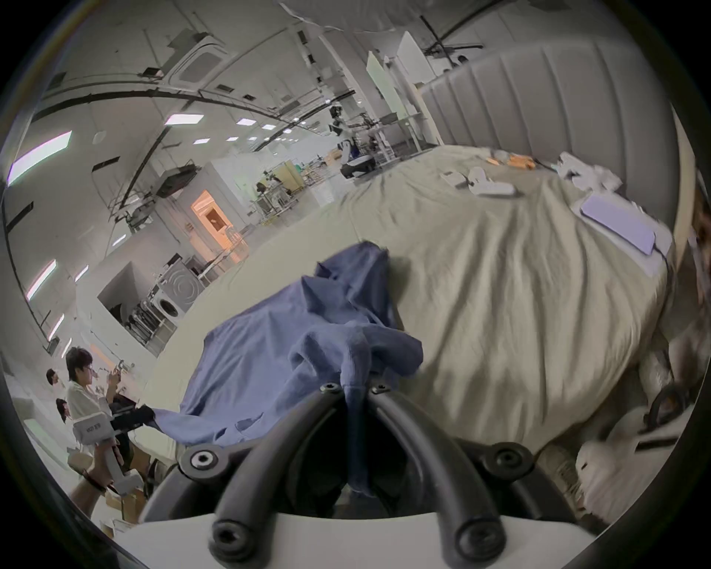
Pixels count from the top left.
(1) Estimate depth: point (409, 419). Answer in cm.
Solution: roughly 6.7 cm
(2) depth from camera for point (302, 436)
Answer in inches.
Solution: roughly 2.4 in
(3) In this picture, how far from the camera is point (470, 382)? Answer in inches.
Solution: roughly 7.3 in
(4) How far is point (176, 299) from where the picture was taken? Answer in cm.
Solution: roughly 209.3 cm
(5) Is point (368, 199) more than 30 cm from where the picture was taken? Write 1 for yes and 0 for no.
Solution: 1
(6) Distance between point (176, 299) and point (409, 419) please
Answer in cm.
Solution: roughly 311.4 cm
